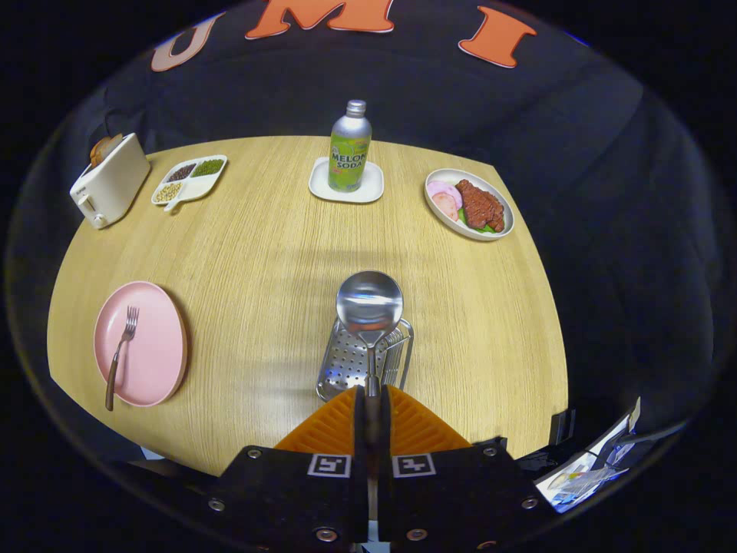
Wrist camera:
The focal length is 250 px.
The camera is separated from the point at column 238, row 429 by 0.23 meters.
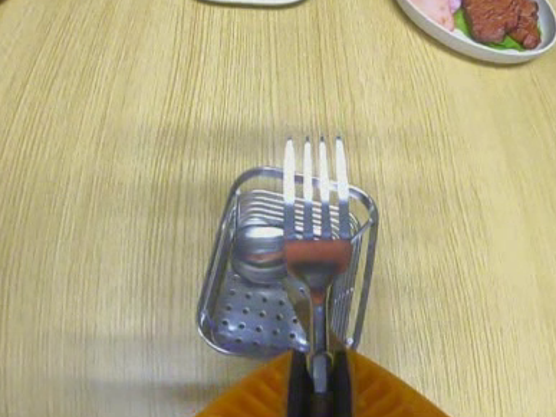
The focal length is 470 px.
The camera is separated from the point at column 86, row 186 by 0.33 meters.
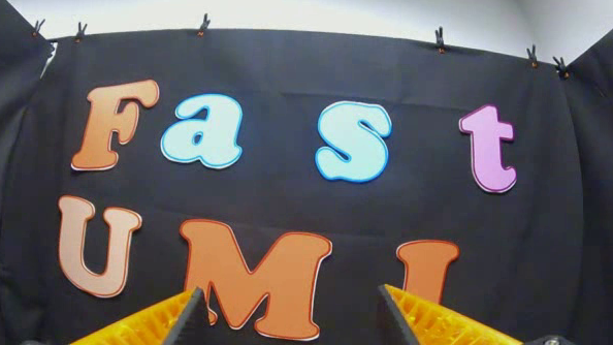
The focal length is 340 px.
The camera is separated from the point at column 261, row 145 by 0.85 meters.
